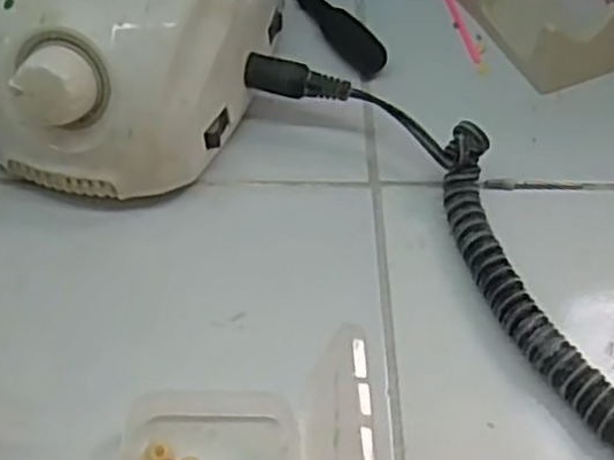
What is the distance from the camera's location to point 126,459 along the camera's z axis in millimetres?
269

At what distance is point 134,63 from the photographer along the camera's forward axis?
0.299 m

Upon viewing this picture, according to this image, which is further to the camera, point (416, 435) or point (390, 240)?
point (390, 240)

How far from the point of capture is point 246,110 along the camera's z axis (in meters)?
0.364

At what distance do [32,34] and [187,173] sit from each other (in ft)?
0.263

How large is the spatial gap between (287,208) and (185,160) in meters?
0.048

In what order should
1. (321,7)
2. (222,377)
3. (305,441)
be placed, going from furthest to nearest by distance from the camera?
(321,7)
(222,377)
(305,441)

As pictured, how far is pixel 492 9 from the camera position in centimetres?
40.9

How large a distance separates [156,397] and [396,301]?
0.323 ft

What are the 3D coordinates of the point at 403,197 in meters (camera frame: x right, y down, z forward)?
(0.042, -0.014, 0.344)

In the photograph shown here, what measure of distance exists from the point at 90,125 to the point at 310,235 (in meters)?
0.099

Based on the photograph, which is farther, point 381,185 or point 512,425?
point 381,185

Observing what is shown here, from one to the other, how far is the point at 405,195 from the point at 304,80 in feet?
0.218

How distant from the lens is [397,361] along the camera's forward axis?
298 mm

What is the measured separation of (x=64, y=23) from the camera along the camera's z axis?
29.5 centimetres

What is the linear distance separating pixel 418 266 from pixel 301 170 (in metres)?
0.069

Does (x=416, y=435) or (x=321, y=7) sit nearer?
(x=416, y=435)

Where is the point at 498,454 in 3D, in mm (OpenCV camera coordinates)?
(67, 78, 279)

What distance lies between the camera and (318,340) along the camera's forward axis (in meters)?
0.302

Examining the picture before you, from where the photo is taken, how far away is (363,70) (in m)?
0.384

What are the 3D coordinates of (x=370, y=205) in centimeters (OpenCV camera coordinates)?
(2.7, -1.1, 34.2)

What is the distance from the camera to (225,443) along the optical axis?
0.277 metres

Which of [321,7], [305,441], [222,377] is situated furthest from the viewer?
[321,7]
